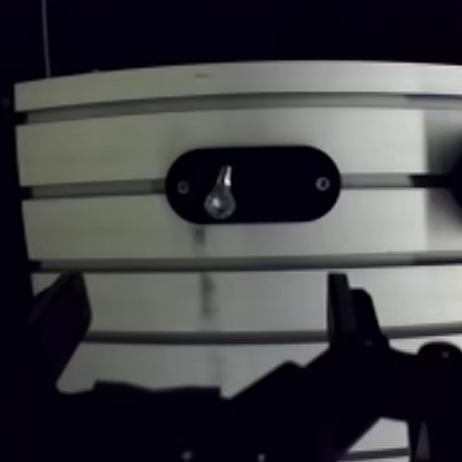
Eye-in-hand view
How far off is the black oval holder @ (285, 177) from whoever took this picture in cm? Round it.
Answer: 29 cm.
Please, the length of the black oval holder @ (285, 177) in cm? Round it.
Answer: 10 cm.
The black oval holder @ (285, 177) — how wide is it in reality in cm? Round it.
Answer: 4 cm.
